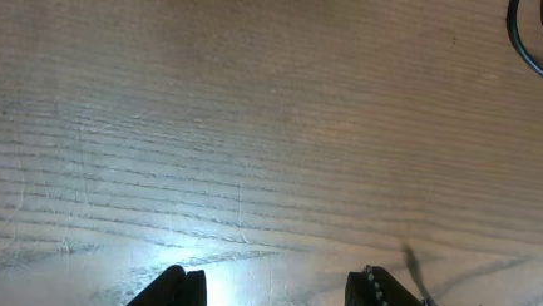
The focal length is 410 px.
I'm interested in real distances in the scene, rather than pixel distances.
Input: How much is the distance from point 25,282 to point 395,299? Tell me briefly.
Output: About 223 mm, straight-line.
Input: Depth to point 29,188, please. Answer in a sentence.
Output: Its depth is about 215 mm.
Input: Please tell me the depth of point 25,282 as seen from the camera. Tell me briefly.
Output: Somewhere near 227 mm.
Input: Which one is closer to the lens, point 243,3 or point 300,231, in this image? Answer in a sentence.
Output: That's point 243,3.
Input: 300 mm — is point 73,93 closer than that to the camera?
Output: yes
